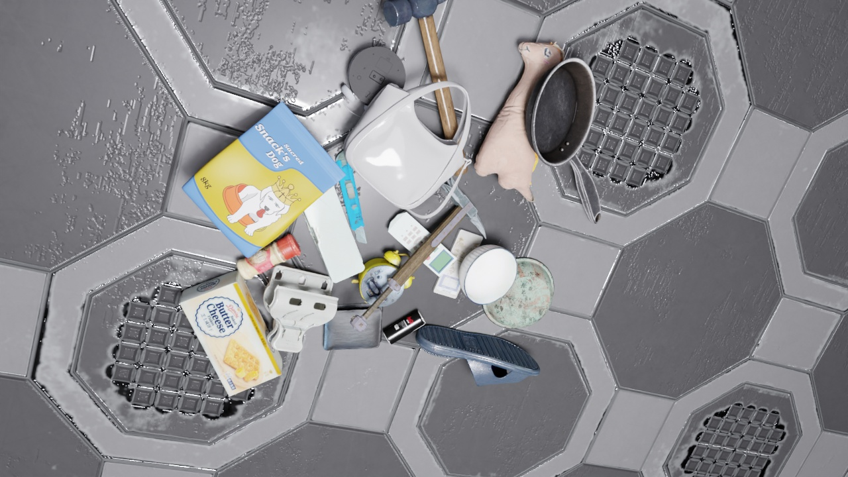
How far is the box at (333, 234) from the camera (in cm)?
107.3
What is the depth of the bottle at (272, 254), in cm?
106.7
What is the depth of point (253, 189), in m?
0.925
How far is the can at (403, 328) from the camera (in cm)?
118.3
